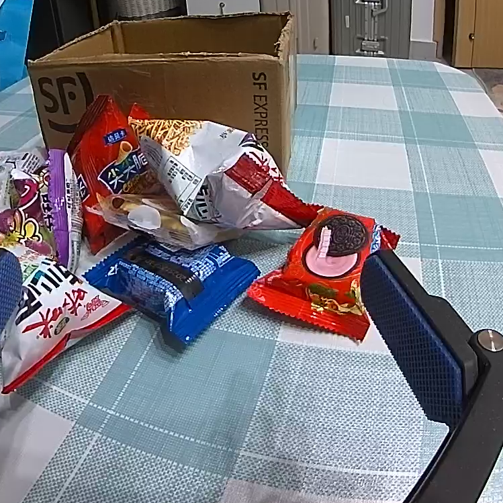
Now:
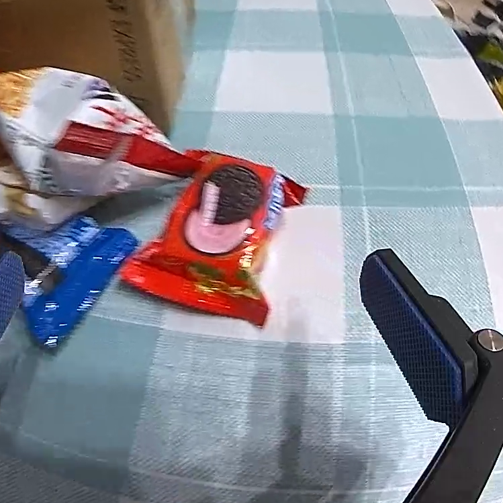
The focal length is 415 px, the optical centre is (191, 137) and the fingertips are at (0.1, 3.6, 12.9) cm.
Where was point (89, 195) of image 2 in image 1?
[229, 226]
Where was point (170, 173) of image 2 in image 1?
[292, 219]
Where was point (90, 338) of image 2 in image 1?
[215, 345]
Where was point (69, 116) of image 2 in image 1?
[227, 158]
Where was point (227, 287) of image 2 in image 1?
[337, 305]
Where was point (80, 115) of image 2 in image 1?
[240, 157]
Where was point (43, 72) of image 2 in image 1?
[199, 123]
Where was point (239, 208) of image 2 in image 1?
[349, 245]
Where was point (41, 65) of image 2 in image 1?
[195, 119]
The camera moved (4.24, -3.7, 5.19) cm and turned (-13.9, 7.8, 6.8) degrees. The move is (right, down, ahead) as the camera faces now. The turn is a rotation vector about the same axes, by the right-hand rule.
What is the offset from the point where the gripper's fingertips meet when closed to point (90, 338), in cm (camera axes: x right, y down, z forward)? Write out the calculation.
Same point in image 1: (215, 345)
Lens distortion: noticeable, but triangulation still works here
Without the rotation = (215, 345) rotated by (13.9, -7.8, -6.8) degrees = (175, 230)
Parallax in y = 230 − 338 = -108 px
Pixels from centre = 230 − 137 = 93 px
Depth = (focal length × move down − pixels from centre × move ahead) / parallax = (415 × (-3.7) − 93 × 5.19) / (-108) = (-1535.5 − 482.67) / (-108) = -2018.17 / (-108) = 18.7 cm
Right of the camera ≈ -5.1 cm
Down from the camera ≈ 10.2 cm
From the fingertips = (right, down, depth) − fingertips = (-5.1, 10.2, 18.7) − (0.1, 3.6, 12.9) = (-5.2, 6.6, 5.8) cm
Between the fingers? no
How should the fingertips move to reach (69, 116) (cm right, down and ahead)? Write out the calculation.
Same point in image 1: (227, 158)
Lens distortion: small
Without the rotation = (227, 158) rotated by (13.9, -7.8, -6.8) degrees = (167, 55)
Parallax in x = 167 − 69 = 98 px
Pixels from centre = 167 − 191 = -24 px
Depth = (focal length × move right − pixels from centre × move ahead) / parallax = (415 × 4.24 − (-24) × 5.19) / 98 = (1759.6 − (-124.56)) / 98 = 1884.16 / 98 = 19.2 cm
Right of the camera ≈ -5.8 cm
Down from the camera ≈ -1.0 cm
From the fingertips = (right, down, depth) − fingertips = (-5.8, -1.0, 19.2) − (0.1, 3.6, 12.9) = (-5.9, -4.6, 6.3) cm
Between the fingers? no
